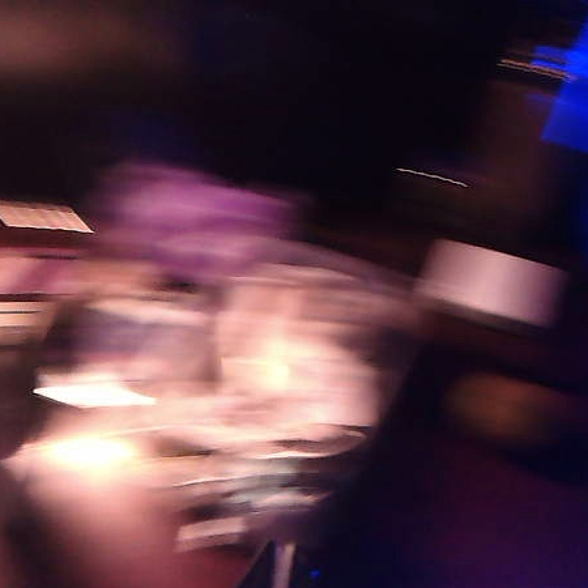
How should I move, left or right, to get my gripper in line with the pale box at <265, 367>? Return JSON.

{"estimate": "left"}

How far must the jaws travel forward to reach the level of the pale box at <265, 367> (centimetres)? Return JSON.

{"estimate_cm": 31.8}

